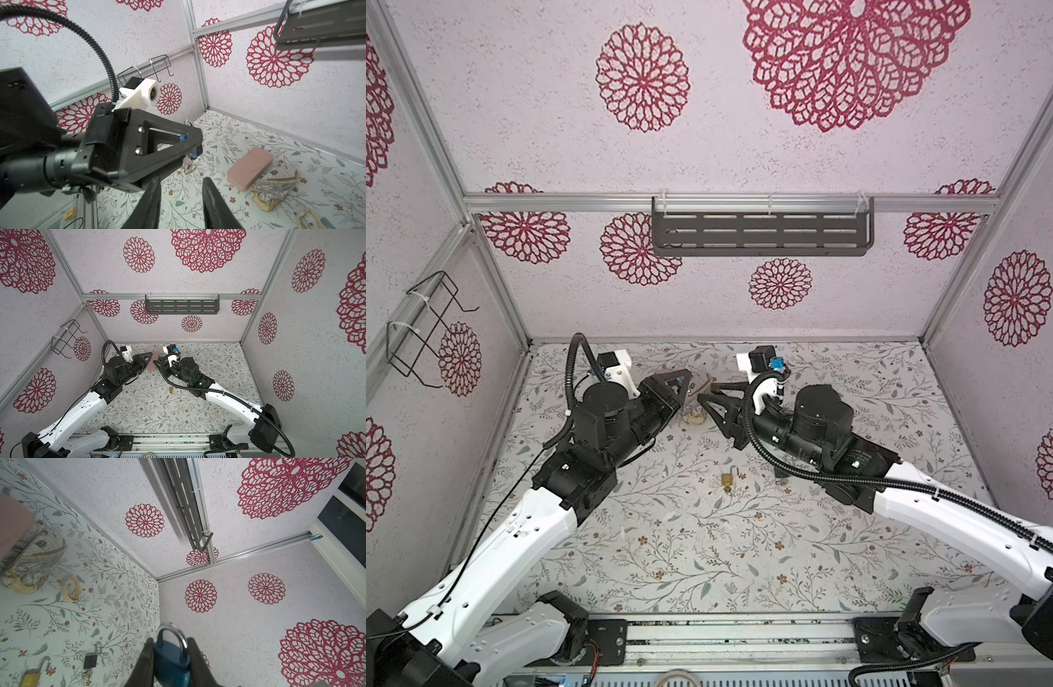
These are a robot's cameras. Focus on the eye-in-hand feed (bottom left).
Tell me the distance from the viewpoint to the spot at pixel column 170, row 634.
64.5 cm
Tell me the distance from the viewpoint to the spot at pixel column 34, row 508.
33.0 cm
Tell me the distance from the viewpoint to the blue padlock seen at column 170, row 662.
6.8 cm
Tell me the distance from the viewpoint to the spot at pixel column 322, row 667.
51.3 cm
